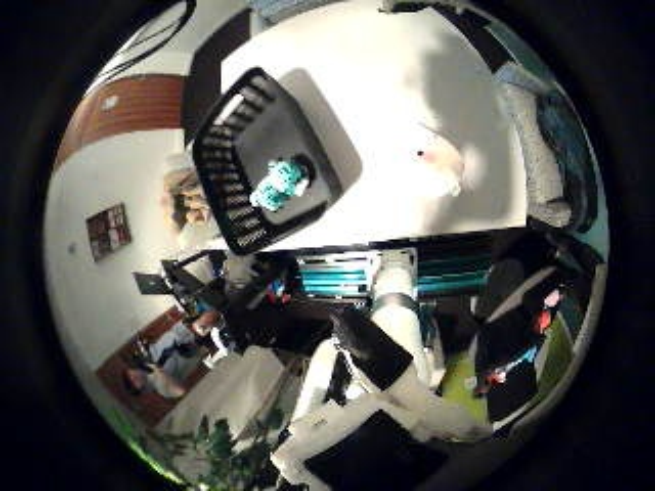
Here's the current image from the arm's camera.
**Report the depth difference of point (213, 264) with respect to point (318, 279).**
173.3 cm

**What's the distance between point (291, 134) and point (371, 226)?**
29.6 cm

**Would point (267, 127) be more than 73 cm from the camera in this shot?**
No

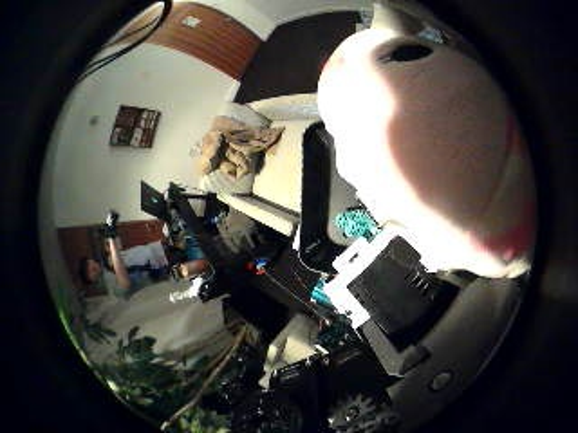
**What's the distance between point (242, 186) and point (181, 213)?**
49.6 cm

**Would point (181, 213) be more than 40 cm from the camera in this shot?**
Yes

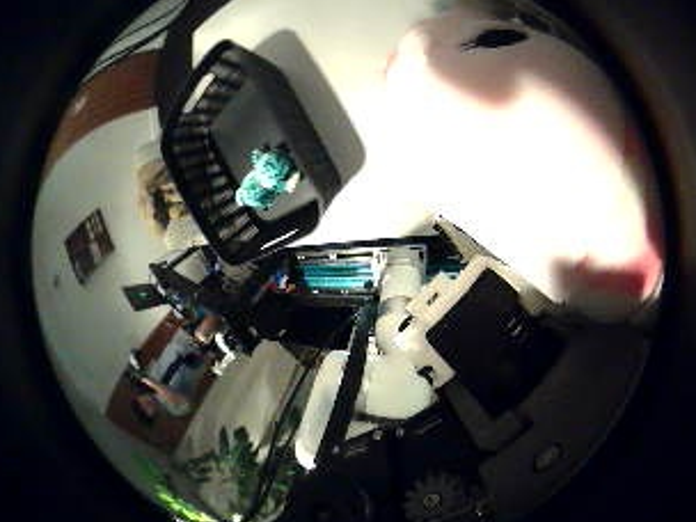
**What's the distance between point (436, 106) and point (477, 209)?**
19.7 cm

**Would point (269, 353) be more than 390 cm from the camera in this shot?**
No

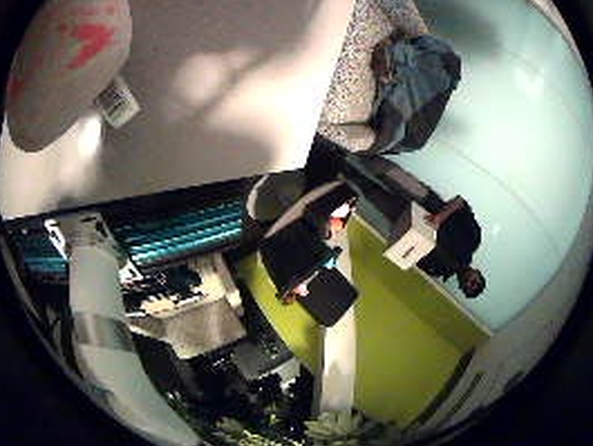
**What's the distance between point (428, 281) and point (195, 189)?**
223.2 cm

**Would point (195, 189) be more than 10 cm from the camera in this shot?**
Yes

